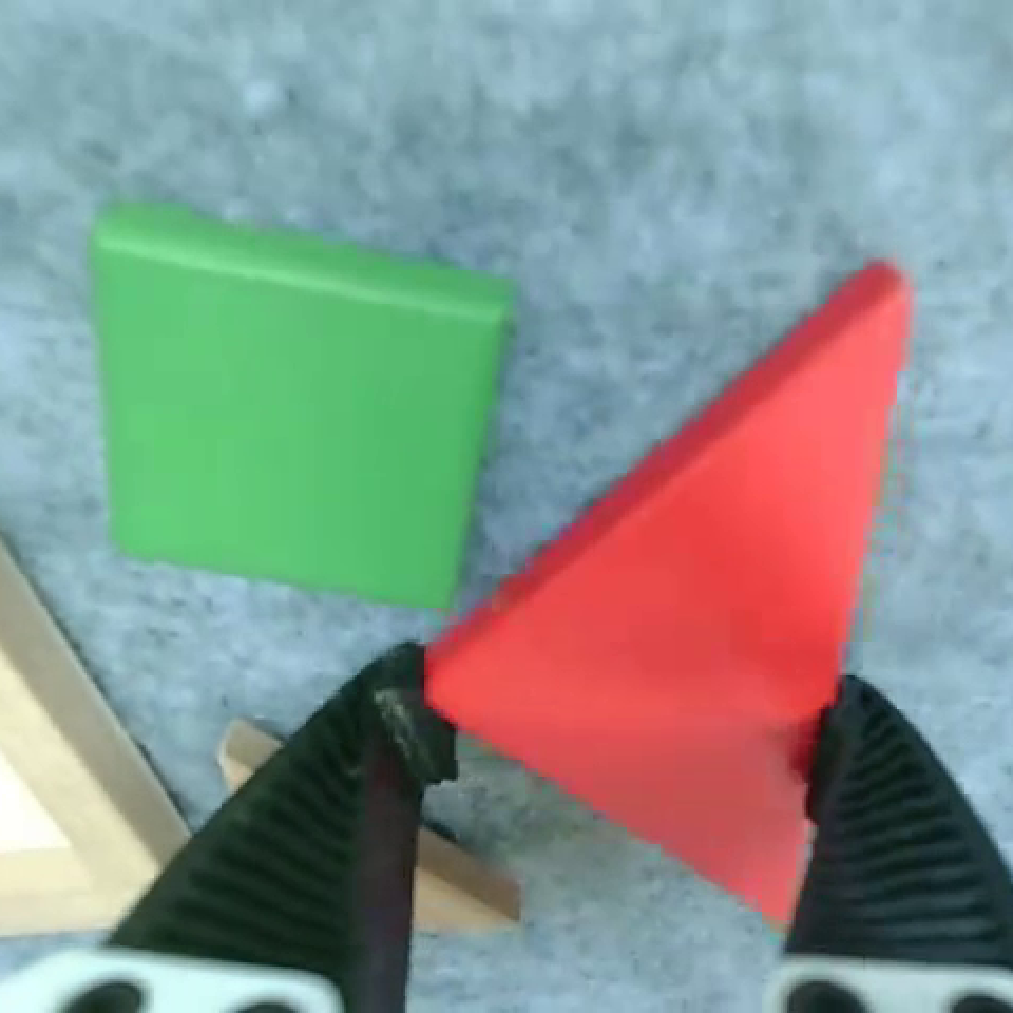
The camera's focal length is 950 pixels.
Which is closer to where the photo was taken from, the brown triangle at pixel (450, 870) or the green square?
The green square
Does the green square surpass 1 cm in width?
Yes
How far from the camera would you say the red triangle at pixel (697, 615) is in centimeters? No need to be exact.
Approximately 10 cm
